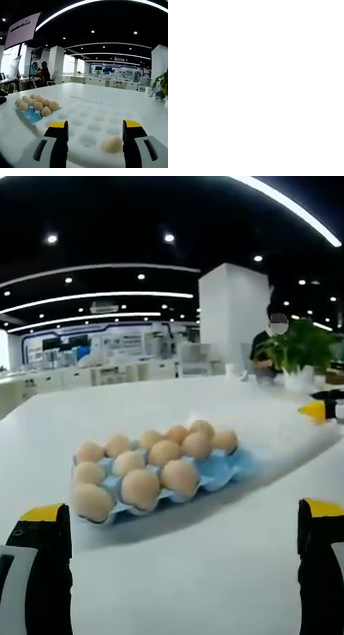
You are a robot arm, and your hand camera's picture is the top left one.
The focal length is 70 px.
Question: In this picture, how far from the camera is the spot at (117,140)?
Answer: 11.3 cm

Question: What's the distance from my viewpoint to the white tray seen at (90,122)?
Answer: 19.5 cm

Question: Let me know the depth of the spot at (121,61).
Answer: 526.1 cm

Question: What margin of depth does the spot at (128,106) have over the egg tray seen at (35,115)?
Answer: 16.4 cm

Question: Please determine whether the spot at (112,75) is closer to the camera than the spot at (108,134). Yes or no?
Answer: no

